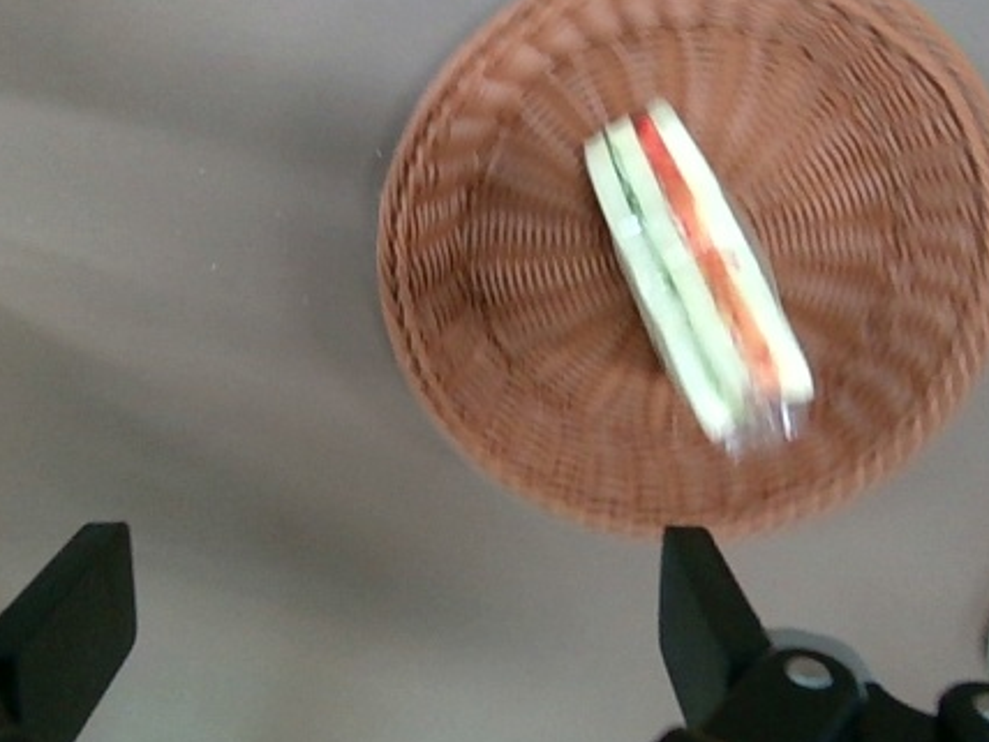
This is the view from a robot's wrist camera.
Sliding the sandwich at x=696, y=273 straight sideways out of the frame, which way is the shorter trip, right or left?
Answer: right
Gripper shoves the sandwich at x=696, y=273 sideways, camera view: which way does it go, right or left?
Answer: right
